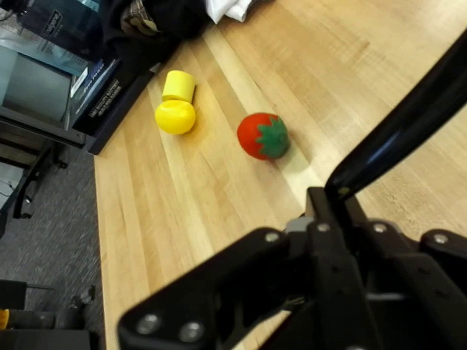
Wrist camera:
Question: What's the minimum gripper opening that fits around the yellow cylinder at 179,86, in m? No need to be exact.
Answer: 0.04 m

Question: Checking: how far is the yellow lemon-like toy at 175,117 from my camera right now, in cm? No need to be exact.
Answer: 43 cm

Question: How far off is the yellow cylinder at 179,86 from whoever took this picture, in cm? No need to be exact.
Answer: 45 cm

